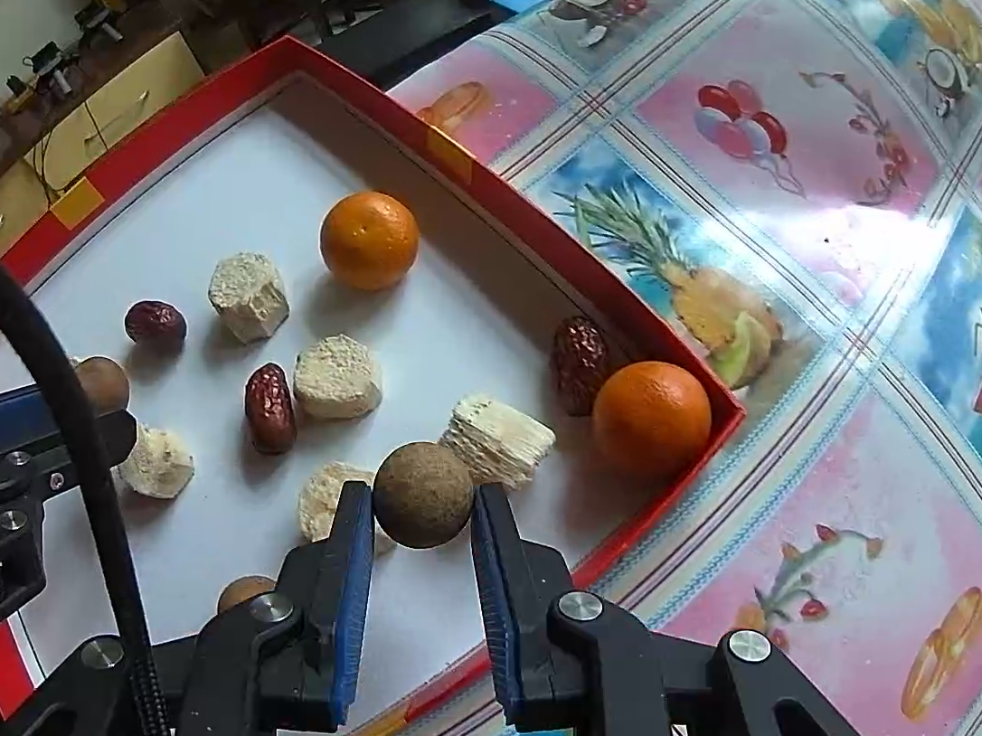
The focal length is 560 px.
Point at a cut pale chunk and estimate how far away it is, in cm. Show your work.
Location: (500, 442)
Endpoints: (449, 422), (536, 467)
Size in the image = √((536 − 449)² + (467 − 422)²) = 98 px
Physical size ≈ 2.6 cm
Depth = focal length × physical size / size in the image = 560 × 2.6 / 98 = 14.9 cm
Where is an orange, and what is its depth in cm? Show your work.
Location: (370, 234)
Endpoints: (341, 281), (396, 199)
Size in the image = √((396 − 341)² + (281 − 199)²) = 99 px
Physical size ≈ 3.3 cm
Depth = focal length × physical size / size in the image = 560 × 3.3 / 99 = 18.7 cm
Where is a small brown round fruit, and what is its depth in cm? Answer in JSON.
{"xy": [420, 486], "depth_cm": 11.5}
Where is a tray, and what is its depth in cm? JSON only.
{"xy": [244, 165], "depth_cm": 24.3}
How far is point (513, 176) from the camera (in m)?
0.22
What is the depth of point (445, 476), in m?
0.12
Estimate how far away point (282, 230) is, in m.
0.22
